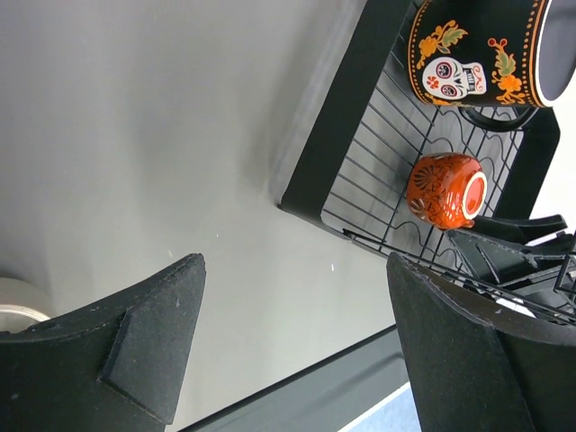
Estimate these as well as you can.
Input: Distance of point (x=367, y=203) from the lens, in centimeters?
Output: Estimated at 36.5 centimeters.
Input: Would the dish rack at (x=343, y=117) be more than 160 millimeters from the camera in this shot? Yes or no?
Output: yes
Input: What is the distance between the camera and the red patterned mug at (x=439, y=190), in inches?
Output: Around 13.8 inches.
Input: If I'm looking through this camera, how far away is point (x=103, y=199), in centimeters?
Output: 22.5 centimeters from the camera.
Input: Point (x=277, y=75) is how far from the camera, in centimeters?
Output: Maybe 27.9 centimeters.
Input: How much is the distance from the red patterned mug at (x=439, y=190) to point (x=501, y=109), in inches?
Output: The distance is about 9.2 inches.
